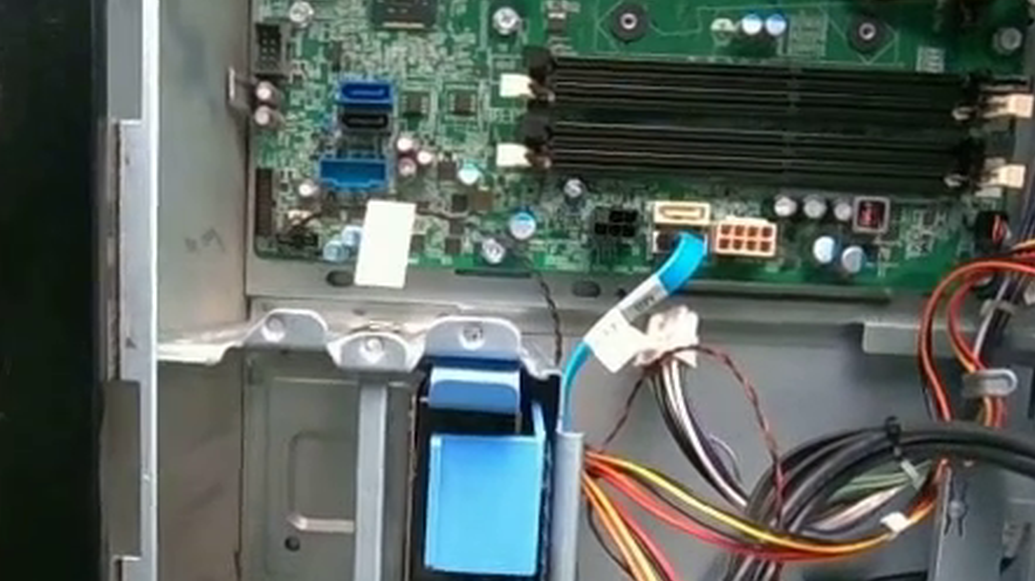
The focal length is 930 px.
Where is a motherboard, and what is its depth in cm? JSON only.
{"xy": [577, 48], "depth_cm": 29.4}
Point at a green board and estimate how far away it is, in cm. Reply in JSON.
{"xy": [441, 52], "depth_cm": 29.6}
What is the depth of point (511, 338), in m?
0.166
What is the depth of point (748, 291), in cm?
31.2
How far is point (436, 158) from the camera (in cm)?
29.9
